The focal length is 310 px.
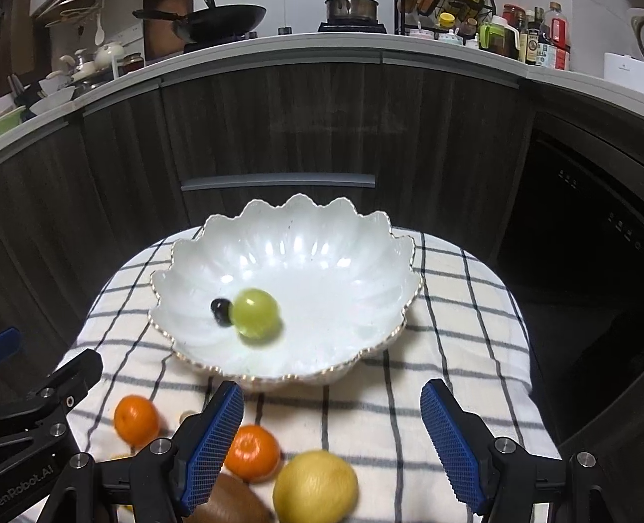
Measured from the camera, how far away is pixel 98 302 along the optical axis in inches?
14.54

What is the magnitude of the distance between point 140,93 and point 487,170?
1006 mm

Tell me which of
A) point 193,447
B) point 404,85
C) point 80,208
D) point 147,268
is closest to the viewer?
point 193,447

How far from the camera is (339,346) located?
29.1 centimetres

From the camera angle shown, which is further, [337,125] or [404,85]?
[337,125]

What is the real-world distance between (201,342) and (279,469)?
0.149 m

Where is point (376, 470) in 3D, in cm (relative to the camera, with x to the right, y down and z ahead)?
(4.2, 16.3, 19.8)

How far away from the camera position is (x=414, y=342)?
30.3cm

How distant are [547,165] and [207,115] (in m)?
0.865

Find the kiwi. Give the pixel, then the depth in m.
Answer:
(229, 512), 0.138 m

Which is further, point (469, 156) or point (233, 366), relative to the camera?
point (469, 156)

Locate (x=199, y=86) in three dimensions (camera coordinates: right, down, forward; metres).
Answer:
(-0.327, -0.481, 0.687)

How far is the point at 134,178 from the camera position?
0.867 meters

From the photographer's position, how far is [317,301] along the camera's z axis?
0.352 meters

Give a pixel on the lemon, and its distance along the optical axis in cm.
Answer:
[316,488], 15.1 cm

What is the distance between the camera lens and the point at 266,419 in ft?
0.792

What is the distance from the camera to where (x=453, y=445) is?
0.073 m

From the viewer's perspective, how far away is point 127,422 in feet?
0.641

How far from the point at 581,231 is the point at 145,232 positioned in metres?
1.275
